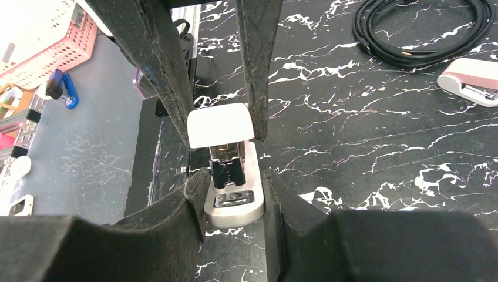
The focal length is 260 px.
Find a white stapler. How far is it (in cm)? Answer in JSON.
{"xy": [469, 77], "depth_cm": 27.6}
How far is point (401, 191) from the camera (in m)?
0.288
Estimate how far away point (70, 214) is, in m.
0.490
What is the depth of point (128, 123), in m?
0.526
